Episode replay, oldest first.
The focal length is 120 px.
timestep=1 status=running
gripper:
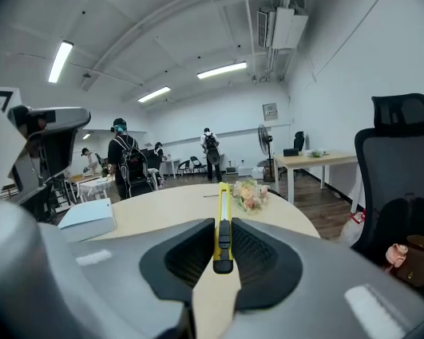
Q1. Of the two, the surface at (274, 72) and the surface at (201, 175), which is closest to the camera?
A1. the surface at (274, 72)

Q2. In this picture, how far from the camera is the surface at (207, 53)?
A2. 231 centimeters

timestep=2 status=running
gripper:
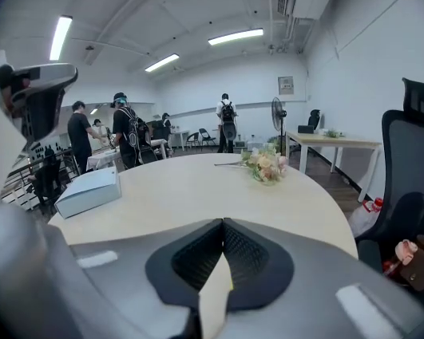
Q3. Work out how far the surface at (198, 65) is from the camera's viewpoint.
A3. 356 centimeters

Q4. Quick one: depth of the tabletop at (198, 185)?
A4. 43 centimeters

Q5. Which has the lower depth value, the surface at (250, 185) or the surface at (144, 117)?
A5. the surface at (250, 185)

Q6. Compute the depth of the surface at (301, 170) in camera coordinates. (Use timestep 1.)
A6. 314 centimeters

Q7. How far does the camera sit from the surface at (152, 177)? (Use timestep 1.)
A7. 242 centimeters

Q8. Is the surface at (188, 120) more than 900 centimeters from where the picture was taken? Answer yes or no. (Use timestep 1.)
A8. no

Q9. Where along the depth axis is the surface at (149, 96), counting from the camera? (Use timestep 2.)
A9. 426 centimeters

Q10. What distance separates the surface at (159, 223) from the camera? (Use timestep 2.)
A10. 27 centimeters

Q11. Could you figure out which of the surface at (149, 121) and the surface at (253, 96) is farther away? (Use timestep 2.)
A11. the surface at (149, 121)

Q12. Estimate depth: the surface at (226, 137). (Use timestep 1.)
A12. 447 centimeters

